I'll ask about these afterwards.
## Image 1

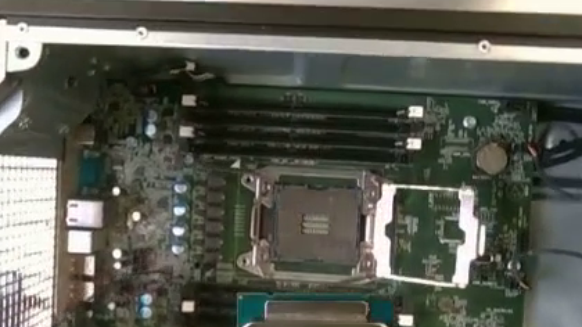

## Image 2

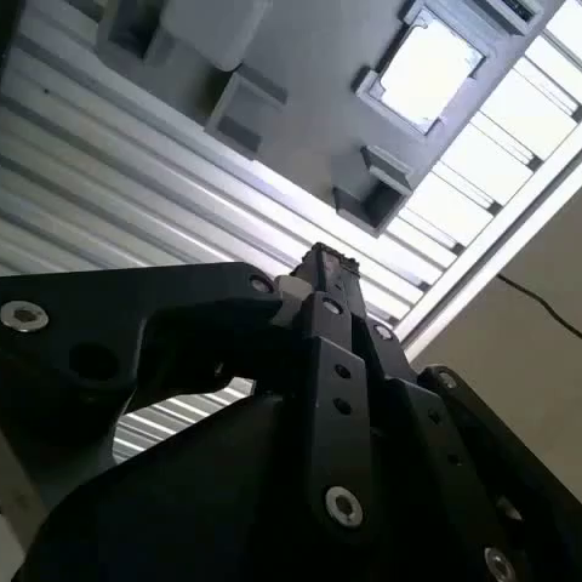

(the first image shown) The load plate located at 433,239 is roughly 6.9 cm across.
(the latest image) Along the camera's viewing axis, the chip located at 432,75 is 28.1 cm out.
